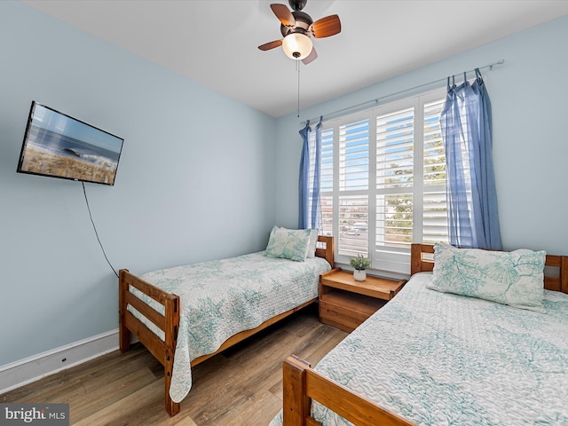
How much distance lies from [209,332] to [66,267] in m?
1.32

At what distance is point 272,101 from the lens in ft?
10.6

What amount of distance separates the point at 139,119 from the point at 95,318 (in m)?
1.85

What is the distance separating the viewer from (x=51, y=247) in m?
1.84

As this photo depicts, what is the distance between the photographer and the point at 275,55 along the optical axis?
2248mm

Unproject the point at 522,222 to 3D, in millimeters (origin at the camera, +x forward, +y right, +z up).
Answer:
(1948, 1950, -76)

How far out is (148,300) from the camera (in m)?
1.77

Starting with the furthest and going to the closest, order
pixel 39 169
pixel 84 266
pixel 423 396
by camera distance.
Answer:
1. pixel 84 266
2. pixel 39 169
3. pixel 423 396

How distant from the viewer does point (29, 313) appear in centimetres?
176

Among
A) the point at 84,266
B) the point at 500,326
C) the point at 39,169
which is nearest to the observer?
the point at 500,326

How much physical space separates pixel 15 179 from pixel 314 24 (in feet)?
7.70

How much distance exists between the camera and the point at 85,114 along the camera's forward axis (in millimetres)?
1986

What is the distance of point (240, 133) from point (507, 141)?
283 centimetres

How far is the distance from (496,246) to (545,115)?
108 centimetres

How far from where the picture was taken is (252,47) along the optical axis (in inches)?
84.2

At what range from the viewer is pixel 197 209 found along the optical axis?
280cm

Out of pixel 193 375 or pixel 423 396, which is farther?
pixel 193 375

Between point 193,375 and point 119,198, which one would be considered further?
point 119,198

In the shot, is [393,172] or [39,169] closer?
[39,169]

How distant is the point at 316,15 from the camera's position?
1.80 meters

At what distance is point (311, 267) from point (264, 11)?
236 centimetres

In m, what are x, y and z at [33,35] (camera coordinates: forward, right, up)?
(1.76, -1.85, 1.31)

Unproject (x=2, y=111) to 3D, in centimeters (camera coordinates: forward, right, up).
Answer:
(164, -194, 70)
